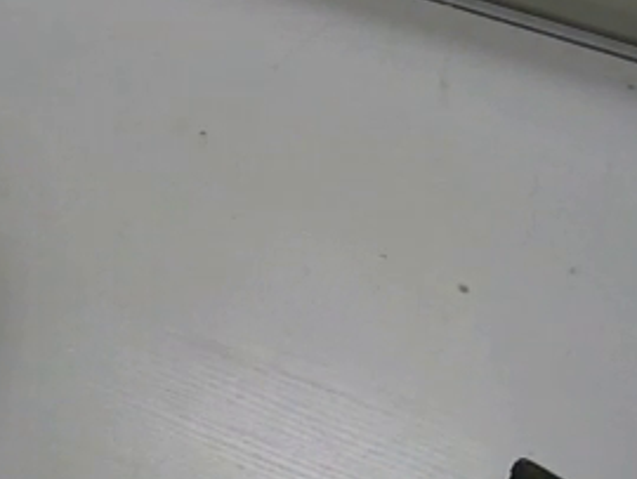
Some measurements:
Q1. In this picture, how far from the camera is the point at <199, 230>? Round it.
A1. 61 cm.

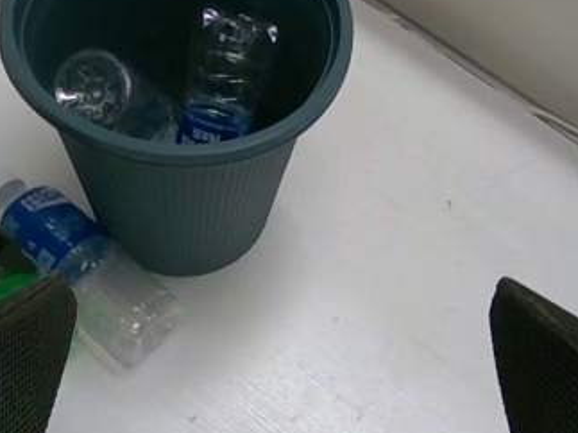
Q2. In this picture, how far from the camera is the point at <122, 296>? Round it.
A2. 61 cm.

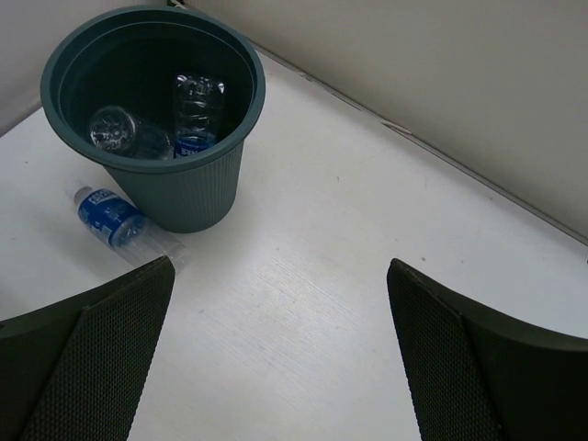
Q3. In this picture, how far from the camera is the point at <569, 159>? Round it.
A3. 59 cm.

